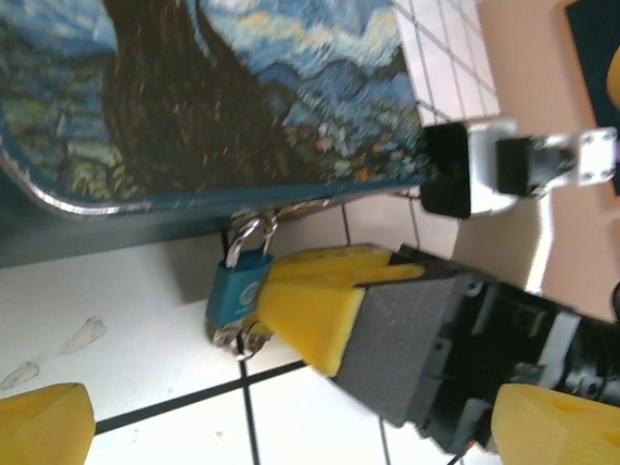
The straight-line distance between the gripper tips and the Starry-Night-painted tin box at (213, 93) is 73 mm.
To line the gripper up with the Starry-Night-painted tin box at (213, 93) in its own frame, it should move 19 mm to the left and 60 mm up.
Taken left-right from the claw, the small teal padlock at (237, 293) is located 20 mm to the left.
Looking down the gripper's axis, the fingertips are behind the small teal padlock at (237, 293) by 63 mm.
